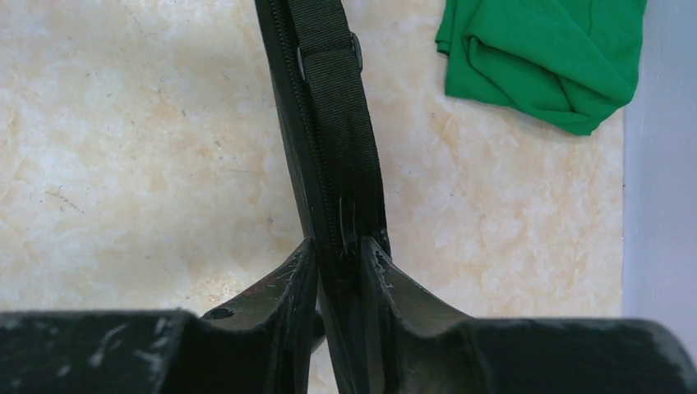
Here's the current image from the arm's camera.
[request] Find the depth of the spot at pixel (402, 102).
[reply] 0.367 meters
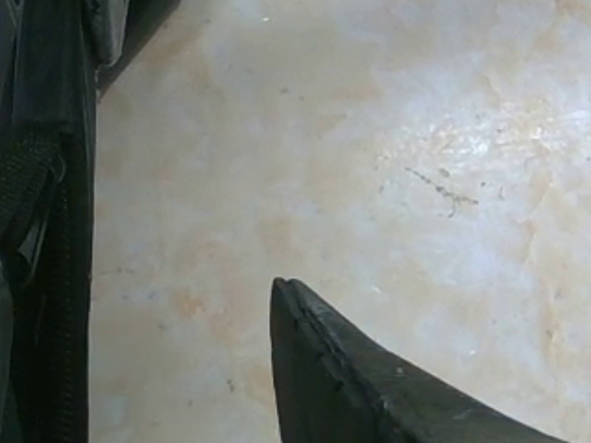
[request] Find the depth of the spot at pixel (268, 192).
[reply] 0.355 meters
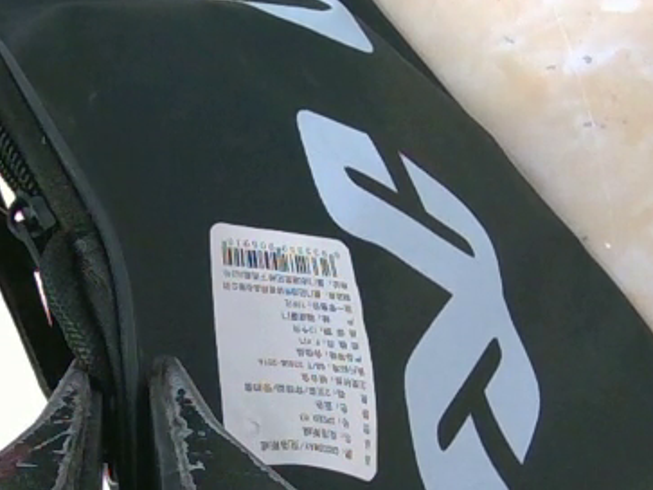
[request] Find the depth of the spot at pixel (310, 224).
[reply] 0.195 meters
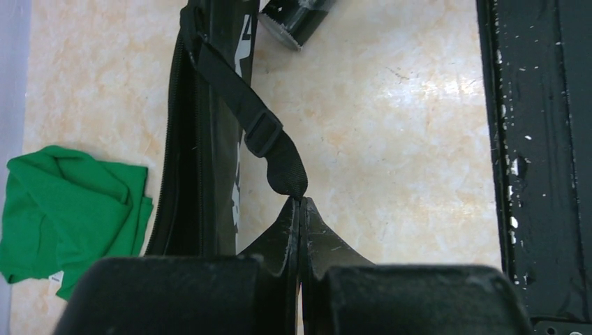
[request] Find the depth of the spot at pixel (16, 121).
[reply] 0.511 meters
